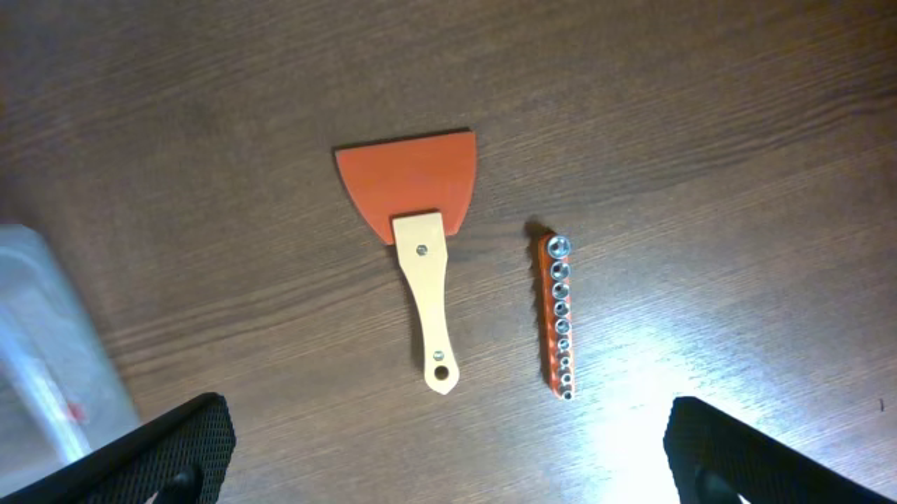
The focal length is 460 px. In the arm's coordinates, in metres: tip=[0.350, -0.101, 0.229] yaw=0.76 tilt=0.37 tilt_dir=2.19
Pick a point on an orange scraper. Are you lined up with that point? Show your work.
Orange scraper: pixel (409, 177)
Going straight down, the gripper lands at: (428, 279)
Error right in the image ~ -0.013 m
Error up in the image ~ 0.072 m
Image right, in the arm's axes = (cos(yaw), sin(yaw)) = (cos(0.76), sin(0.76)) = (0.725, 0.689)
Image up, in the arm's axes = (-sin(yaw), cos(yaw)) = (-0.689, 0.725)
Move = error right * image right + error up * image up = -0.013 * (0.725, 0.689) + 0.072 * (-0.689, 0.725) = (-0.059, 0.043) m
Target = tip + move = (0.350, -0.101) + (-0.059, 0.043) = (0.291, -0.058) m
Length of the move = sqrt((-0.059)**2 + 0.043**2) = 0.073 m
Lined up (within 0.02 m)? 0.073 >= 0.02, so no
